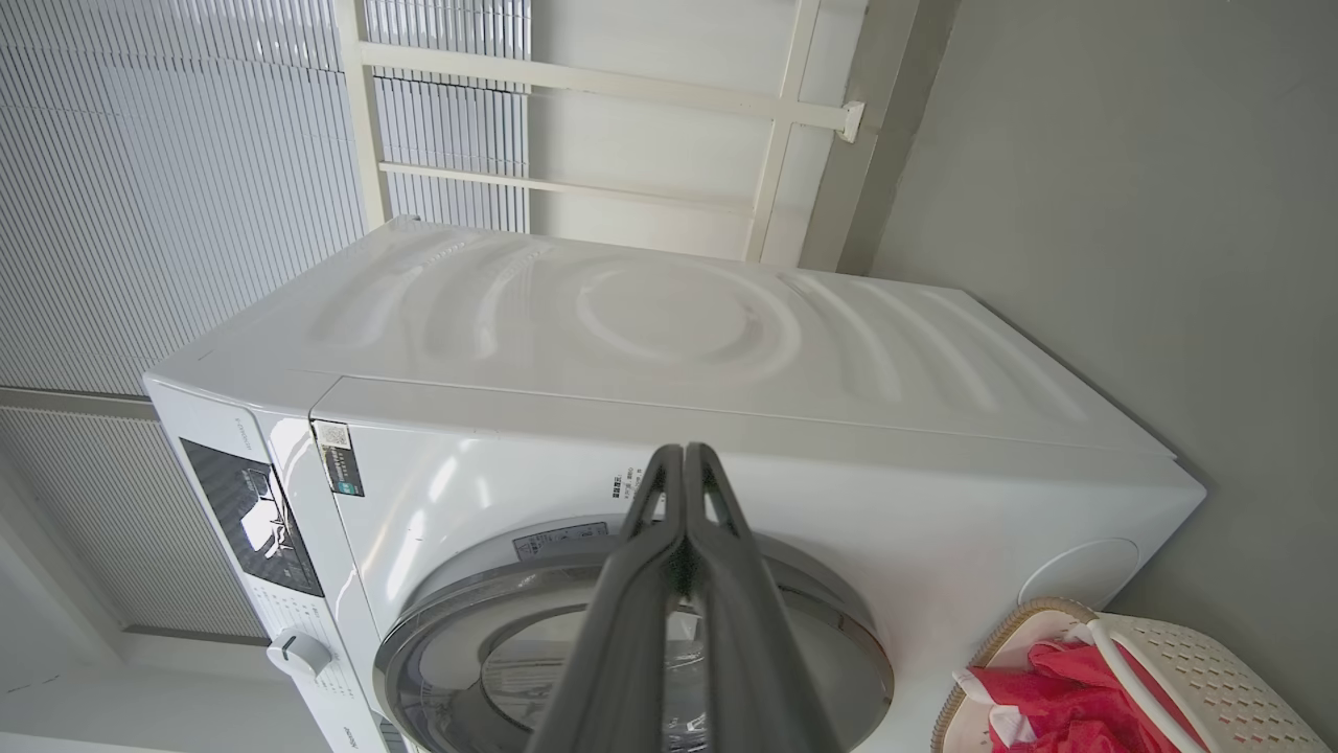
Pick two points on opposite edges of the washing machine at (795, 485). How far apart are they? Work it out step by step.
Actual size ≈ 76.9 cm
Opposite edges: (191, 485), (1199, 485)
Apparent size = 1199 - 191 = 1008 px
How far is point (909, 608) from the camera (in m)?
0.434
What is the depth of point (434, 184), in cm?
104.4
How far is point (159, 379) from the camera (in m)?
0.346
